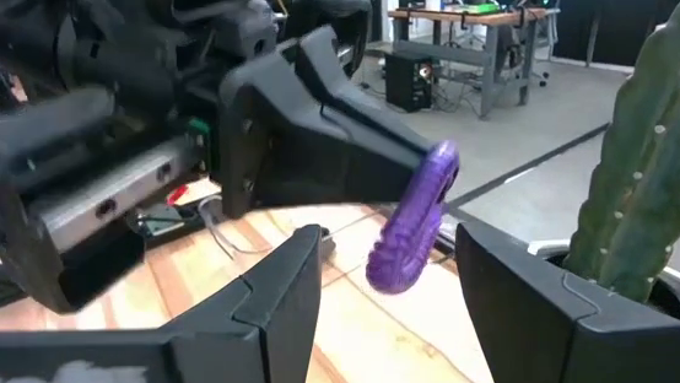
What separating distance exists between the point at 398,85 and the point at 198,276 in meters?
3.60

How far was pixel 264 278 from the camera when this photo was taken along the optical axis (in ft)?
0.24

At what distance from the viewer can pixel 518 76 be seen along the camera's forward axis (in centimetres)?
369.5

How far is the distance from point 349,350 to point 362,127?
1.210ft

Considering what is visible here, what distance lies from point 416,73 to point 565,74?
223.6cm

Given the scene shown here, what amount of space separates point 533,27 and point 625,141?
12.521 feet

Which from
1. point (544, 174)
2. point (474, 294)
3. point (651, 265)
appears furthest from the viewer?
point (544, 174)

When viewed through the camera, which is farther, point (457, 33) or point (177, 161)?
point (457, 33)

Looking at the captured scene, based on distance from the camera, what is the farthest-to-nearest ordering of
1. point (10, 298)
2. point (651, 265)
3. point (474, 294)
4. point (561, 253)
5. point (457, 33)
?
1. point (457, 33)
2. point (10, 298)
3. point (561, 253)
4. point (651, 265)
5. point (474, 294)

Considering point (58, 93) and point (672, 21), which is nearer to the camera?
point (58, 93)

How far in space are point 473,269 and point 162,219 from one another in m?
0.67

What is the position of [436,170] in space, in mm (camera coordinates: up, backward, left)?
(7, -127, -31)

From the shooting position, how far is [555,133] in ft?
10.36

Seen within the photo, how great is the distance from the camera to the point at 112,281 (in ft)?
0.41

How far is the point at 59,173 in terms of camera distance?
0.336 ft

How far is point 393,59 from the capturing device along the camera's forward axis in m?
3.85

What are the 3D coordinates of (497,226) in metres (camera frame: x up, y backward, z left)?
(-0.187, -2.113, -0.848)

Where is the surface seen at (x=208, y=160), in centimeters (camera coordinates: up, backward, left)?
(1.1, -13.7, 4.5)

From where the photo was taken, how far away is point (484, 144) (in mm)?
3079

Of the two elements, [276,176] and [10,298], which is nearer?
[276,176]

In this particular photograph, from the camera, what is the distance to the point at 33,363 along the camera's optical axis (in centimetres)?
3.6

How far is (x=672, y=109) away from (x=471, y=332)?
0.32 meters

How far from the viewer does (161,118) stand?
0.14 m
